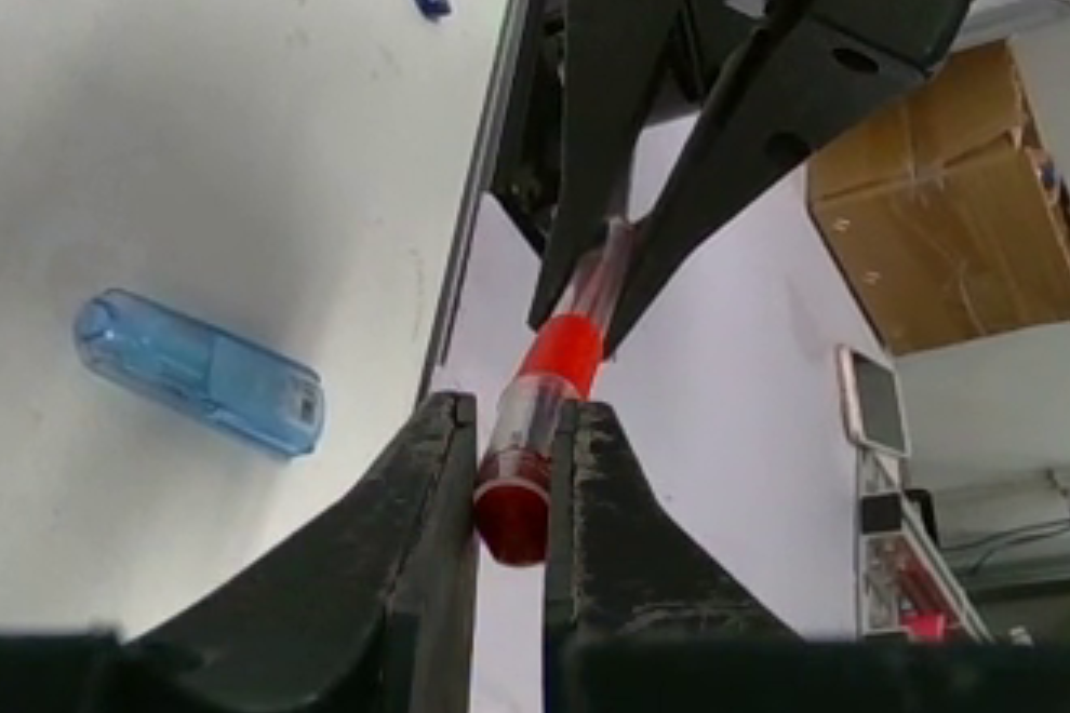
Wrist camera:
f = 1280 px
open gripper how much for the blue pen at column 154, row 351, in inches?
Approximately 1.0 in.

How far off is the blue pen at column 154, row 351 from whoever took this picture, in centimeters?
That's 32.7 cm.

